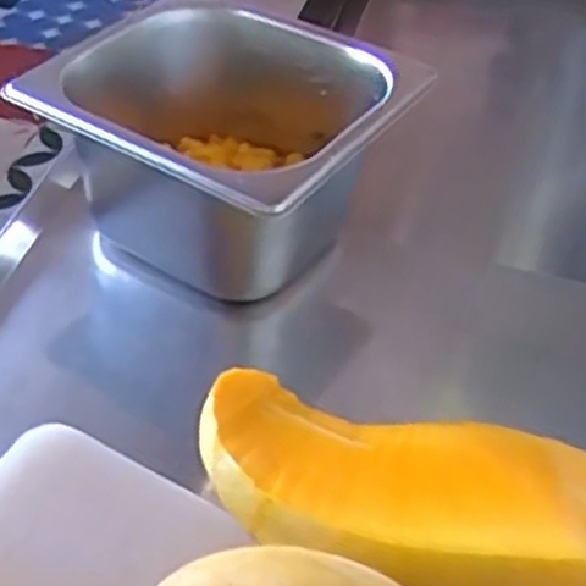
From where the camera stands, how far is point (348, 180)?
520 mm

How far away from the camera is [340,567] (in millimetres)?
322

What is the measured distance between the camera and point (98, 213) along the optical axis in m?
0.541

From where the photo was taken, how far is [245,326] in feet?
1.814

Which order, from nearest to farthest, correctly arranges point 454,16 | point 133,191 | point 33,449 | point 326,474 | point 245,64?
point 326,474 < point 33,449 < point 133,191 < point 245,64 < point 454,16

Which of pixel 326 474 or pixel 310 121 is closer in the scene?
pixel 326 474

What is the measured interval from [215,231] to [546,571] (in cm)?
23.3

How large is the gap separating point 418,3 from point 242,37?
426 mm

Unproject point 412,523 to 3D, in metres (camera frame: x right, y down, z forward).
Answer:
(0.041, 0.082, 0.360)

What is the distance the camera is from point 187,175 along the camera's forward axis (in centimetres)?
44.6

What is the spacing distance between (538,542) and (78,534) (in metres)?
0.183

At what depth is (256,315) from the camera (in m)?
0.552

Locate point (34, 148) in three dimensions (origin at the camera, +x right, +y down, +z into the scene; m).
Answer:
(-0.569, -0.319, 2.077)

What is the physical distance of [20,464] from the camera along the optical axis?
0.431 metres

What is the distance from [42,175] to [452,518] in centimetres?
179.8

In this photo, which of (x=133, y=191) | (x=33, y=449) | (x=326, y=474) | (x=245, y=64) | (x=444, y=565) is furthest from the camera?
(x=245, y=64)

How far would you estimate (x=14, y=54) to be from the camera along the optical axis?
243.2 cm

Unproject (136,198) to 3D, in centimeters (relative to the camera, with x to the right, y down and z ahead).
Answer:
(-8.5, -5.1, 51.5)

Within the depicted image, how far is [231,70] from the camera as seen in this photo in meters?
0.589

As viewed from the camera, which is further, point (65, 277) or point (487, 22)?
point (487, 22)

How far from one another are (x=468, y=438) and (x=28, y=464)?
7.56 inches

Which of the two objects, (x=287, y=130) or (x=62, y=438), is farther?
(x=287, y=130)

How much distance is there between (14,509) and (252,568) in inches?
5.73
